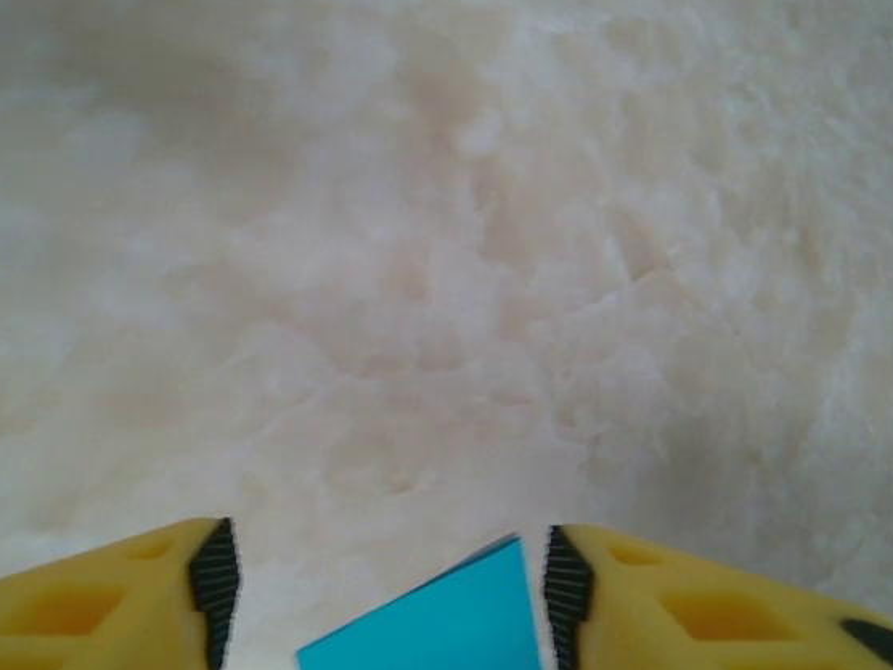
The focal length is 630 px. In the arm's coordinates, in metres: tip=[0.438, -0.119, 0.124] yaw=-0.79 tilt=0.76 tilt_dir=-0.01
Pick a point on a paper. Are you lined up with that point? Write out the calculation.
Paper: at (437, 645)
Spot straight below the gripper: (181, 454)
Offset right in the picture ~ 0.096 m
Offset up in the picture ~ -0.077 m
Picture right, in the arm's axes = (cos(yaw), sin(yaw)) = (cos(-0.79), sin(-0.79)) = (0.704, -0.710)
Picture up, in the arm's axes = (-sin(yaw), cos(yaw)) = (0.710, 0.704)
Move = offset right * picture right + offset up * picture up = 0.096 * (0.704, -0.710) + (-0.077) * (0.710, 0.704) = (0.013, -0.122) m
Target = tip + move = (0.438, -0.119) + (0.013, -0.122) = (0.451, -0.241) m
Length of the move = sqrt(0.013**2 + (-0.122)**2) = 0.123 m
Lined up (within 0.02 m)? 0.123 >= 0.02, so no
